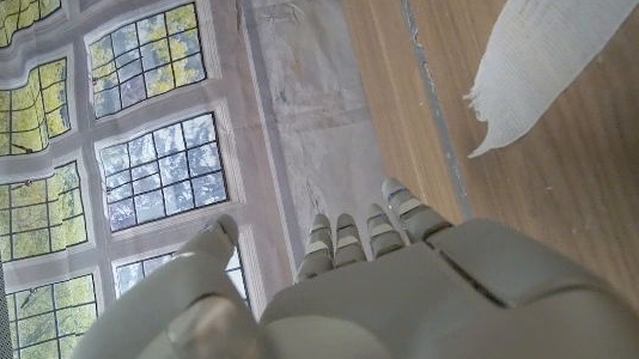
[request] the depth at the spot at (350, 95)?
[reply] approximately 20.6 inches
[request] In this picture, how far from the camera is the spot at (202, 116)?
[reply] approximately 20.7 inches
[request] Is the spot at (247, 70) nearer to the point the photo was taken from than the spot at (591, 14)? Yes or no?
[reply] no
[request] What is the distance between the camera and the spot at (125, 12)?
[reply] approximately 22.9 inches
